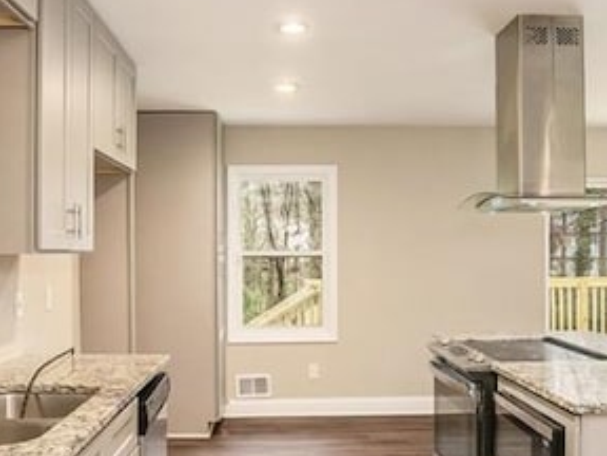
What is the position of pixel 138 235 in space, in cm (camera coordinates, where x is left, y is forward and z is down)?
(125, 539, 6)

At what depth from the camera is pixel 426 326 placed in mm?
6153

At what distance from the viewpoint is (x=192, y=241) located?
540 cm

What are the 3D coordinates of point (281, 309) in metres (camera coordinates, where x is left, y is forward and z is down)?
(0.19, 6.20, 0.72)

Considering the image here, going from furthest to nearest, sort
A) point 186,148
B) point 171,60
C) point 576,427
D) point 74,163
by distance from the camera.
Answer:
point 186,148
point 171,60
point 74,163
point 576,427

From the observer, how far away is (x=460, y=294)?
6.16 m

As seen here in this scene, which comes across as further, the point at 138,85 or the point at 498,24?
the point at 138,85

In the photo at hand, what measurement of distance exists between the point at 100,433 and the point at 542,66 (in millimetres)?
2535

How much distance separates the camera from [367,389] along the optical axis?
6.11 metres

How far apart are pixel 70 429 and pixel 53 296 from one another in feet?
6.28

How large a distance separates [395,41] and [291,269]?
291 cm

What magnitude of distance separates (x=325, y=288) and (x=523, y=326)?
177 cm

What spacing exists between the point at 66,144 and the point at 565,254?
482 cm

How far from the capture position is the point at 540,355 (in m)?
3.25

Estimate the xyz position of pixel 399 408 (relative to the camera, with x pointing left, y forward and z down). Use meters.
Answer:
(-0.84, 6.09, 1.58)

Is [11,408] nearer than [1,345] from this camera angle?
Yes

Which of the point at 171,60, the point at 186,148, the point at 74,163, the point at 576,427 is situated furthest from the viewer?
the point at 186,148

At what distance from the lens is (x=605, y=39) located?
3.70 meters

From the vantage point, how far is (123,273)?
4839 millimetres

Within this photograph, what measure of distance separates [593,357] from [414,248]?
10.1ft

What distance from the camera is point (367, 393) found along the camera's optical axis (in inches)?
241

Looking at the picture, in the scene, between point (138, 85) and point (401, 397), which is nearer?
point (138, 85)

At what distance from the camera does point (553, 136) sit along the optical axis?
3297 mm
